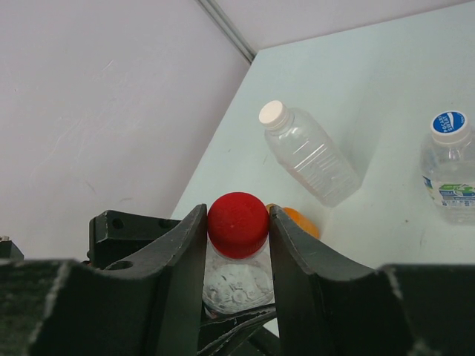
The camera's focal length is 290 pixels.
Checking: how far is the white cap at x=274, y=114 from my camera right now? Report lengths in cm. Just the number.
38.2

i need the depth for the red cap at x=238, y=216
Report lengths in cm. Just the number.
13.9

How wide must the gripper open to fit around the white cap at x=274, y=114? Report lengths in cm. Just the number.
3.7

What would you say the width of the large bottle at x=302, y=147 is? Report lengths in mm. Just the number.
77

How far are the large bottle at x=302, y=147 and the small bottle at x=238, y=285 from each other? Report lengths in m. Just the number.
0.267

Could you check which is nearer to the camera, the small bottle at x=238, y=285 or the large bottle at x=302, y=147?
small bottle

